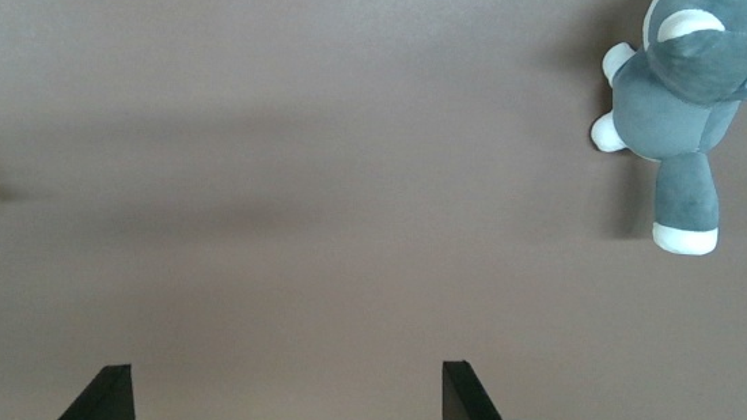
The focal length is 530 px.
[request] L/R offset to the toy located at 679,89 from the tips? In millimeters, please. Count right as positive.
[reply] 312
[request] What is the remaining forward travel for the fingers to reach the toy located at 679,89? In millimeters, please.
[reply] 282
